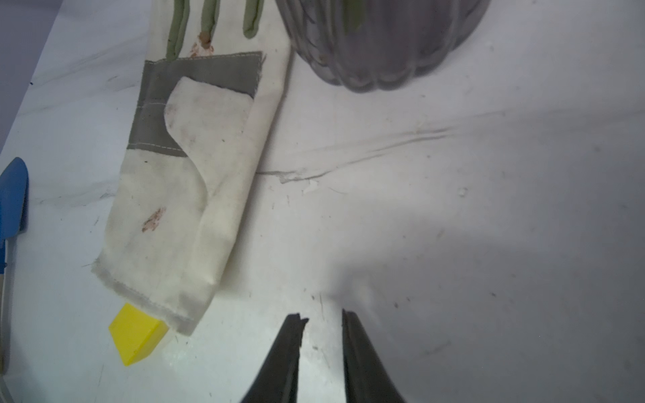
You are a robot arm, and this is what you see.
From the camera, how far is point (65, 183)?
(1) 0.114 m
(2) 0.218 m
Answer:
2
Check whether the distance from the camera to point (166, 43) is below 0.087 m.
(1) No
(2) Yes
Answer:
1
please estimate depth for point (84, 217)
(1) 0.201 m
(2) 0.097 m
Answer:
1
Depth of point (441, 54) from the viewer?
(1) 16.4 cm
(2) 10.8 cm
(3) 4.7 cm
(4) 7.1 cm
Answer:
2
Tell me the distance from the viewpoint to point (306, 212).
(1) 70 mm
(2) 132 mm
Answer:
2
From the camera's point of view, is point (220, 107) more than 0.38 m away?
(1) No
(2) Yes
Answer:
1
